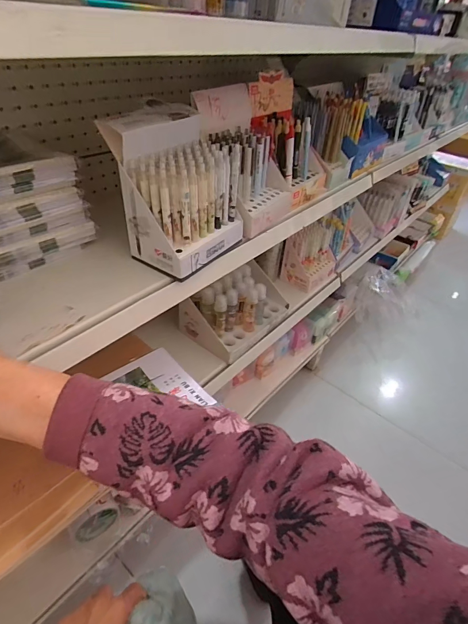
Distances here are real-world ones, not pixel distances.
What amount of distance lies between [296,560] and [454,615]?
0.279ft

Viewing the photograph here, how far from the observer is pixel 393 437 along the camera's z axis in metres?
1.12

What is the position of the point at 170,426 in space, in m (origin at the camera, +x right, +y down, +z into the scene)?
(-0.049, 0.089, 0.287)

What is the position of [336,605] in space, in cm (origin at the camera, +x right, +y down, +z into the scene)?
(5.7, 16.5, 20.7)

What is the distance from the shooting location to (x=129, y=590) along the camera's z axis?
1.579 feet

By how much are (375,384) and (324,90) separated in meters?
1.01

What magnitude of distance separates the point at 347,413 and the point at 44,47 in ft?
3.93

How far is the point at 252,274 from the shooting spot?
0.85 meters

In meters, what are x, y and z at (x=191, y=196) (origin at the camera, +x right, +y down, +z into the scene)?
(-0.054, -0.146, 0.468)

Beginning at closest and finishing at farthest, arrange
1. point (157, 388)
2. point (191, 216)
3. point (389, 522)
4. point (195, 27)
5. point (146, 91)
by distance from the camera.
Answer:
point (389, 522) < point (195, 27) < point (191, 216) < point (157, 388) < point (146, 91)

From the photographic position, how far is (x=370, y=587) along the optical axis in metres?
0.20

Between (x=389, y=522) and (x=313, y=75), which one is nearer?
(x=389, y=522)

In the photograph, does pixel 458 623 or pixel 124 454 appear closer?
pixel 458 623

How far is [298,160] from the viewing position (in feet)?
2.33

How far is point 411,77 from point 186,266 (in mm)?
1139

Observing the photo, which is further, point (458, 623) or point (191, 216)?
point (191, 216)

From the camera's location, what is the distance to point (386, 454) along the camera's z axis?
114.4cm

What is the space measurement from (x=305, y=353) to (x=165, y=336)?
418 millimetres

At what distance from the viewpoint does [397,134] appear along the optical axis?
991 millimetres

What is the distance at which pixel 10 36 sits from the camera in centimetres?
25.2

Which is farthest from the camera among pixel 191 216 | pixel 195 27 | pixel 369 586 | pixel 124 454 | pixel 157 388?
pixel 157 388

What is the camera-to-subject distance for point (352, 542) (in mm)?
217

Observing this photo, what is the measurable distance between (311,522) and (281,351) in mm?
818
